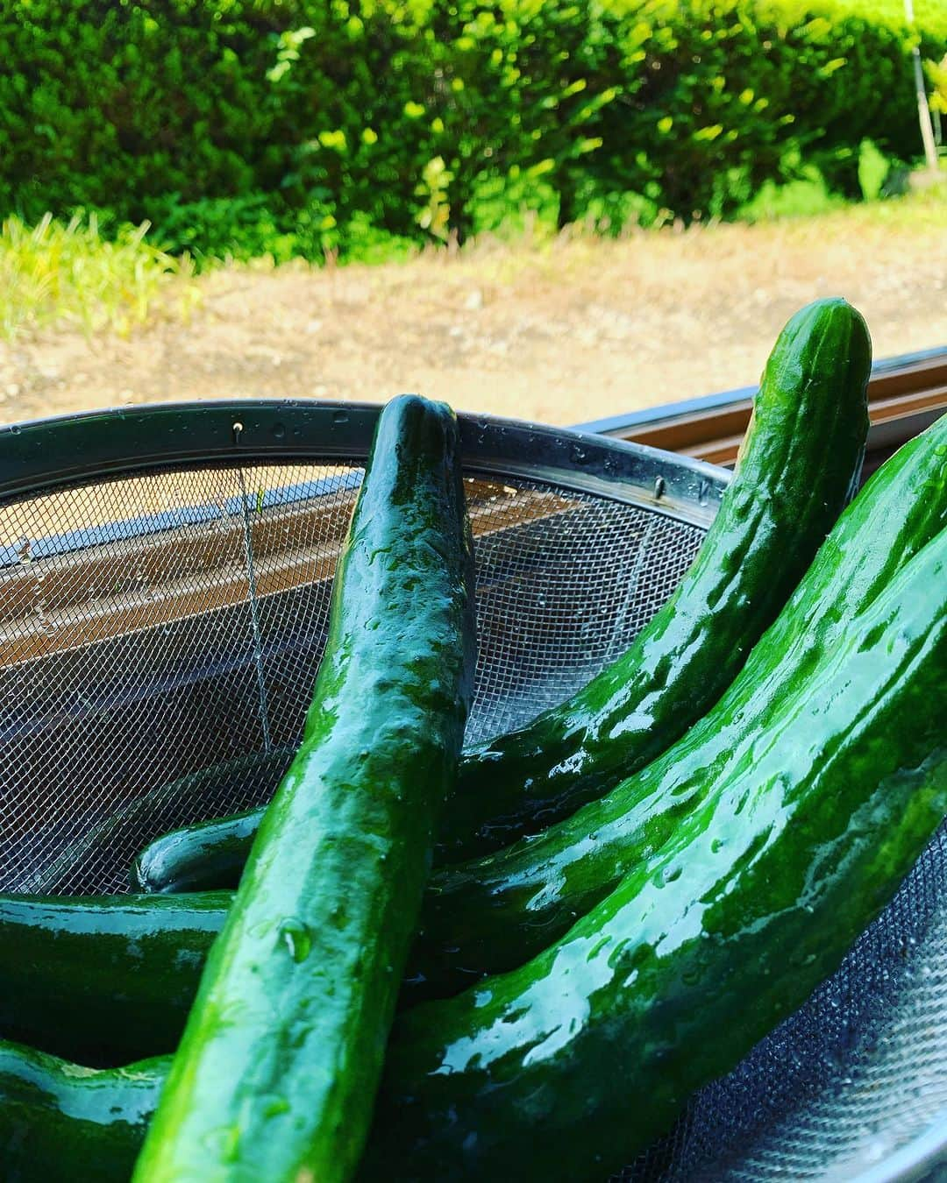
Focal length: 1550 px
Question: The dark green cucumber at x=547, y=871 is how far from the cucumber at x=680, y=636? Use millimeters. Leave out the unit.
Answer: 69

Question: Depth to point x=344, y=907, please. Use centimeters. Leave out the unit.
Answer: 24.9

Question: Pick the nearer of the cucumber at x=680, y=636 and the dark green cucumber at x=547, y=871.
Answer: dark green cucumber

